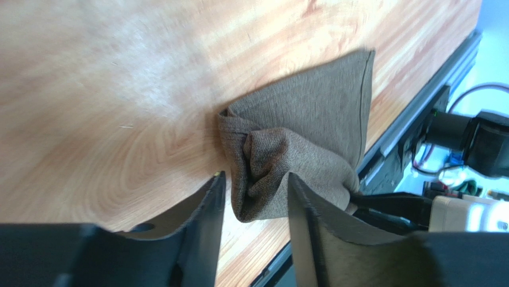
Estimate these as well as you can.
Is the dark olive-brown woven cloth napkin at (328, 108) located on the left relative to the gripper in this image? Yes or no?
no
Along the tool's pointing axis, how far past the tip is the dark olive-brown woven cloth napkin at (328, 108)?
Along where the gripper points, the separation between its tips and the dark olive-brown woven cloth napkin at (328, 108) is 0.105 m.
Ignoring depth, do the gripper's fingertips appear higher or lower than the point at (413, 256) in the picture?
In the picture, the gripper's fingertips appear higher than the point at (413, 256).
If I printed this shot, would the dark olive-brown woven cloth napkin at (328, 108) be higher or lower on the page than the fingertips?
The dark olive-brown woven cloth napkin at (328, 108) is higher in the shot.
